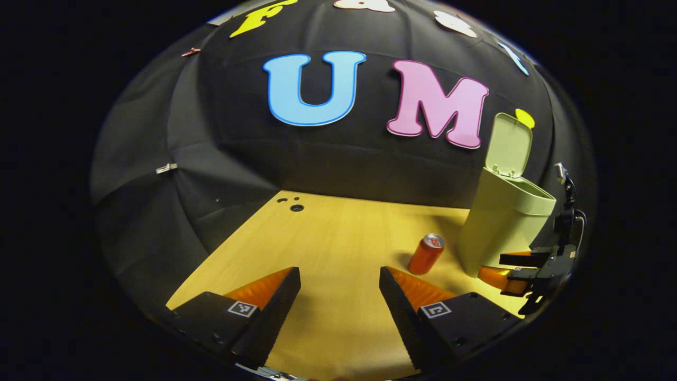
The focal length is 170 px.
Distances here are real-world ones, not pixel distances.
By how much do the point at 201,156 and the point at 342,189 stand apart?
2.039ft

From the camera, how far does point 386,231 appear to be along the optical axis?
52.2 cm

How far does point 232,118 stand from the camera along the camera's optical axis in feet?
1.63

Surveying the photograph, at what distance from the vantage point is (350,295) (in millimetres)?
303

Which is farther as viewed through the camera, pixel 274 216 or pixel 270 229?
pixel 274 216

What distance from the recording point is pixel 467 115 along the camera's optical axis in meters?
0.38

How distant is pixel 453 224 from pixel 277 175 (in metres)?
0.73

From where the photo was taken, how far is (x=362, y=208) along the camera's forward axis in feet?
2.14

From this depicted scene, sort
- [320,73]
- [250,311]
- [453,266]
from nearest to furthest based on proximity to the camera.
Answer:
[250,311] < [453,266] < [320,73]

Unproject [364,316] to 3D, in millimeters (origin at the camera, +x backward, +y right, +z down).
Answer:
(-248, 51, 269)

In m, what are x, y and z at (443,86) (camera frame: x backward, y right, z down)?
(-0.350, 0.333, -0.393)

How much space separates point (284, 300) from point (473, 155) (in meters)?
0.68

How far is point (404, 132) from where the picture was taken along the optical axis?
478 millimetres

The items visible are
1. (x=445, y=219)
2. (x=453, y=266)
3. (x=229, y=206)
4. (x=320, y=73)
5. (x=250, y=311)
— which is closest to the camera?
(x=250, y=311)

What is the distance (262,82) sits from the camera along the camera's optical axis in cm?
41.5

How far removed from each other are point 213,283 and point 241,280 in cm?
8.2

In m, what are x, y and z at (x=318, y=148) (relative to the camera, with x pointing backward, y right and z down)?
(-0.560, -0.069, -0.184)

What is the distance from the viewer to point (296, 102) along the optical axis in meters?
0.46

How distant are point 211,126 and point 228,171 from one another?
9.42 inches

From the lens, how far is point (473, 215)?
0.35m

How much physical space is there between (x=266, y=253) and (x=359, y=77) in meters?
0.64

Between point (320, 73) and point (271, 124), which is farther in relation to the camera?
point (271, 124)

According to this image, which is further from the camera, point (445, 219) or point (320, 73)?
point (445, 219)
